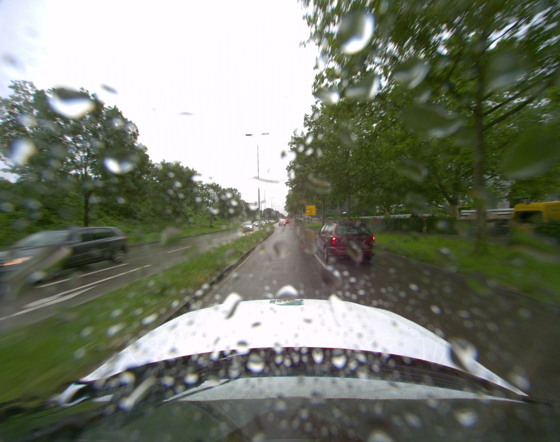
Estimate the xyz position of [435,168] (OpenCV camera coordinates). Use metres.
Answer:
(13.99, -4.65, 19.41)

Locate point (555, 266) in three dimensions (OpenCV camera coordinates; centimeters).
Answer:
(679, 116, 524)

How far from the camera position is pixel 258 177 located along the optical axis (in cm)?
2116

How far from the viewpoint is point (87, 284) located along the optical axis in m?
5.50

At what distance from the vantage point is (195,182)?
32.0m

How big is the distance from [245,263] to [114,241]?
585cm

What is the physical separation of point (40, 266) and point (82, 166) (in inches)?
479

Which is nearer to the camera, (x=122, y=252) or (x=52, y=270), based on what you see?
(x=52, y=270)

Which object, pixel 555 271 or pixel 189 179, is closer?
pixel 555 271

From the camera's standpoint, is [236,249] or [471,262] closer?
[471,262]

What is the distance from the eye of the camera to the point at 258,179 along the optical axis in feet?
69.3

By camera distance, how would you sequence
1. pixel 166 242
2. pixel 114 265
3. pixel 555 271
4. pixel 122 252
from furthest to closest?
pixel 166 242 > pixel 122 252 > pixel 114 265 > pixel 555 271

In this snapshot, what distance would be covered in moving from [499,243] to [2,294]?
1764 centimetres

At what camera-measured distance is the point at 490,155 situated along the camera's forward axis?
14807 mm

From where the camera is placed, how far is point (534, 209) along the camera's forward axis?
40.7 ft

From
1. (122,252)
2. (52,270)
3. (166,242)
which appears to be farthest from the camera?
(166,242)

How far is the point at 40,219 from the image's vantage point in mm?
19314

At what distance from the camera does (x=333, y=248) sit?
667cm

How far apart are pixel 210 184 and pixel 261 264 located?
4278 cm

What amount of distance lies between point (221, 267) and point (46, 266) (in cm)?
553

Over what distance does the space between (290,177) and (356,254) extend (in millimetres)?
33332

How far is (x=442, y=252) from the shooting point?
6.80 m

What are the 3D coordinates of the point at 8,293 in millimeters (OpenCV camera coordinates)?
(-7917, 2086, 6033)
